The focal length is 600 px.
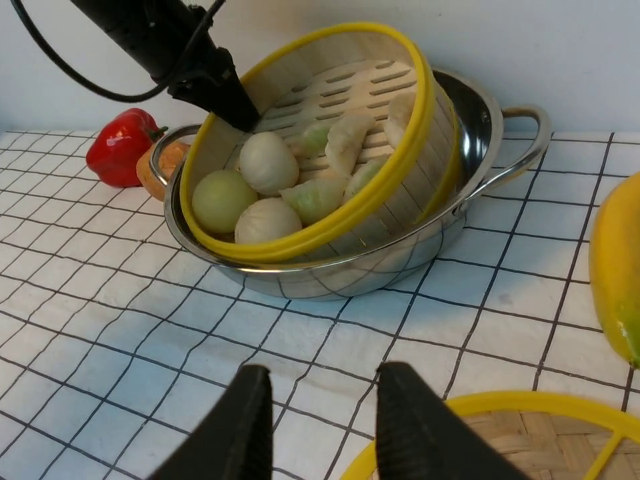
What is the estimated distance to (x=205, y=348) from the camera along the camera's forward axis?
47.2 centimetres

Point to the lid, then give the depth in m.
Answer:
[528,453], 0.312 m

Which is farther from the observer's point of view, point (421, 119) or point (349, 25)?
point (349, 25)

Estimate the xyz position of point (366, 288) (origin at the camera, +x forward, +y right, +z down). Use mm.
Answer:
(447, 34, 36)

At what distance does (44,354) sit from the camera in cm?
53.2

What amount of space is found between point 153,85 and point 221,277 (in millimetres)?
306

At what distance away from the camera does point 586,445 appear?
0.311 metres

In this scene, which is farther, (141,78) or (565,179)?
(141,78)

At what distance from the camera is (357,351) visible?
422 mm

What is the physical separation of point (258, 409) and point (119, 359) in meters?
0.432

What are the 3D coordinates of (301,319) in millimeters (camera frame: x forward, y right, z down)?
(462, -14, 61)

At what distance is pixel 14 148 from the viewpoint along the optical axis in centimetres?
90.6

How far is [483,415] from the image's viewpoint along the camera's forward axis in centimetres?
33.9

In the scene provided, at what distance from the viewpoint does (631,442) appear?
310 mm

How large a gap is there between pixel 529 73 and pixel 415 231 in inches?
8.65

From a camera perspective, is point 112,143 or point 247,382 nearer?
point 247,382

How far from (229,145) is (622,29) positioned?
1.072ft

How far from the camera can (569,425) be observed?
323 mm
